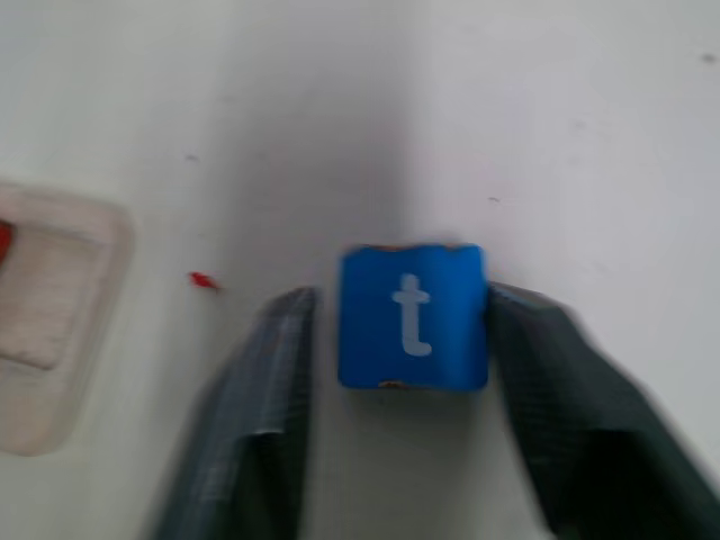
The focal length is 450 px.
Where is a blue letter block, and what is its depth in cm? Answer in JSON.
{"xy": [413, 300], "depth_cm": 9.5}
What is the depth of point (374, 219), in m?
0.112
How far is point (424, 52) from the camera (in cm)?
12.3
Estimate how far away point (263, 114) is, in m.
0.123
